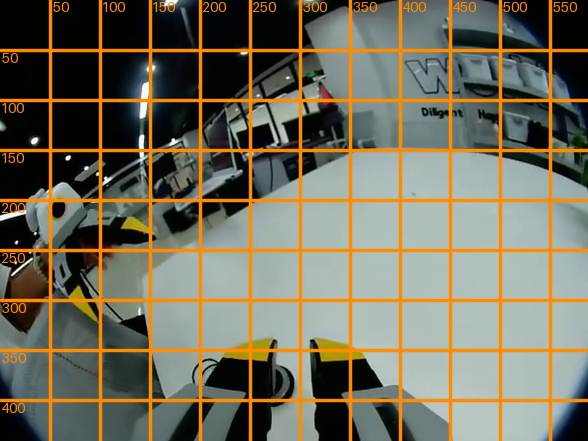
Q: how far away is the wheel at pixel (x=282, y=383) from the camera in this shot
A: About 13.5 cm.
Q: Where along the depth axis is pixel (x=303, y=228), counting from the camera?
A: About 42.2 cm.
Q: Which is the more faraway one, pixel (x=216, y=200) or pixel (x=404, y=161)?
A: Pixel (x=216, y=200).
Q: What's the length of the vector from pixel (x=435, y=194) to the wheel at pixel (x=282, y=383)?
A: About 46.7 cm.
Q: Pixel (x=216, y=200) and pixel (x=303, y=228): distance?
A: About 335.0 cm.
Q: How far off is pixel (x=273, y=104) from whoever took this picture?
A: About 365.3 cm.
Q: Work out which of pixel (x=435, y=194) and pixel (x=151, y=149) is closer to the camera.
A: Pixel (x=435, y=194).
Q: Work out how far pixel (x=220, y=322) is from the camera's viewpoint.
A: About 24.7 cm.
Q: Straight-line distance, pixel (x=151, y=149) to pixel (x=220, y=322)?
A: About 598.4 cm.
